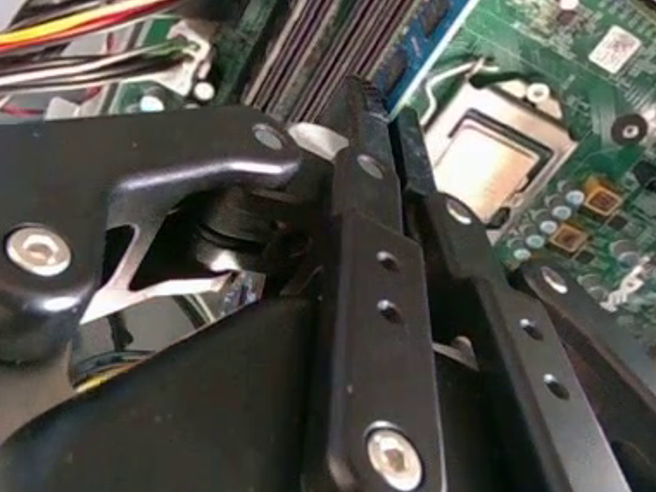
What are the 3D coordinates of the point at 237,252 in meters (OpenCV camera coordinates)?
(-0.015, 0.001, 0.116)

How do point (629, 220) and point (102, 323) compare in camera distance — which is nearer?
point (629, 220)

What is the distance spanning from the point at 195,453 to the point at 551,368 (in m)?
0.048

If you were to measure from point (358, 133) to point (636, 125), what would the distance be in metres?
0.128

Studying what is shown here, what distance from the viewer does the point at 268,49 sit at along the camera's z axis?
20.5 centimetres

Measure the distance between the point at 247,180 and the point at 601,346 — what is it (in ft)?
0.204

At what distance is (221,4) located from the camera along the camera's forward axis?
0.615ft

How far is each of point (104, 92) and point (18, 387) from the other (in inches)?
7.14

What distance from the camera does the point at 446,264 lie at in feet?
0.373

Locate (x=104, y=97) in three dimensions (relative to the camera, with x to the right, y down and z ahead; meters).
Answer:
(-0.079, -0.052, 0.235)

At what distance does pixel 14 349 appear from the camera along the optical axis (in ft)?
0.238

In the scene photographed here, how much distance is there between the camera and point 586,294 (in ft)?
0.406

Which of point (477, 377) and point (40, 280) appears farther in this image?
point (477, 377)

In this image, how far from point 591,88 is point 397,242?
14.7cm

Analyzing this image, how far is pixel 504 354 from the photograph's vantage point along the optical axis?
3.59 inches

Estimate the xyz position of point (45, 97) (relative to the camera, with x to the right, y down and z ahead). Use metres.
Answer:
(-0.100, -0.053, 0.237)

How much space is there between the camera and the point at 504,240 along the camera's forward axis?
25.3 centimetres

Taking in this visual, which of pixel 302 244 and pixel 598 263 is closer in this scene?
pixel 302 244

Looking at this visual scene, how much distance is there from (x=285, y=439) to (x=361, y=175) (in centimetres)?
6.1

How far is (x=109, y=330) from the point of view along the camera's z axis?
305 mm

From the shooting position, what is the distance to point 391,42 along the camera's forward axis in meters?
0.206

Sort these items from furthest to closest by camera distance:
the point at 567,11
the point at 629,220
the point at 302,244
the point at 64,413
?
the point at 629,220 > the point at 567,11 > the point at 302,244 > the point at 64,413

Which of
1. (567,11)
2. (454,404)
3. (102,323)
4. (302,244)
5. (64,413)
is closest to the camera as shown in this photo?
(64,413)
